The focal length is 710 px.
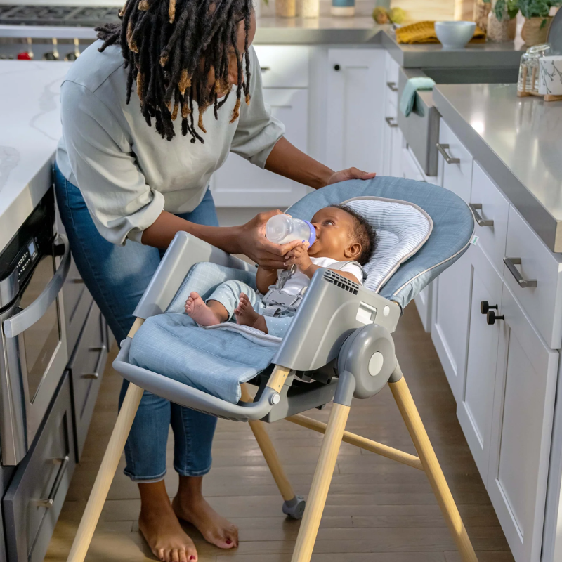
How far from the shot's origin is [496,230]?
154 cm

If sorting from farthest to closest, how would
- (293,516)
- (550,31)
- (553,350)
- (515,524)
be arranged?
(550,31)
(293,516)
(515,524)
(553,350)

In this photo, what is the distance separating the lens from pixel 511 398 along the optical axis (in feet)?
4.83

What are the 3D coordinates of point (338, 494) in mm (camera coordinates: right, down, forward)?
(149, 549, 1834)

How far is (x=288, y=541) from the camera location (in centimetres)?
168

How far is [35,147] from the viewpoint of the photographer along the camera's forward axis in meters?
1.61

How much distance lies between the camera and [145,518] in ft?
5.48

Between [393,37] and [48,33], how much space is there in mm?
1477

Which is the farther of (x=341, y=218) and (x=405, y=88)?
(x=405, y=88)

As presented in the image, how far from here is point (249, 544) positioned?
1671mm

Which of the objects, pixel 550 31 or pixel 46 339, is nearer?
pixel 46 339

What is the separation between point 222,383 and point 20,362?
48 cm

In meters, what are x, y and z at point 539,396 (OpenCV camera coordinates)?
(0.46, 0.21, 1.27)

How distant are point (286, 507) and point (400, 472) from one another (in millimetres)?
353

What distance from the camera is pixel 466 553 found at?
4.80 feet

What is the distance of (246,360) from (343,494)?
0.81 meters

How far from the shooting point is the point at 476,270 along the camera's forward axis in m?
1.75

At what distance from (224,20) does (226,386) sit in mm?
599

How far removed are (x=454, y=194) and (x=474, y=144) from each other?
0.93 feet

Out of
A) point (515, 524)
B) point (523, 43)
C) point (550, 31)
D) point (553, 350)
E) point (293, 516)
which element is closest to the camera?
point (553, 350)

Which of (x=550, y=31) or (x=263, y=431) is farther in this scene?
(x=550, y=31)

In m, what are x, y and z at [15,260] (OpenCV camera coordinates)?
(-0.50, -0.04, 1.35)

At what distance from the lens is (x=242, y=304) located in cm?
136
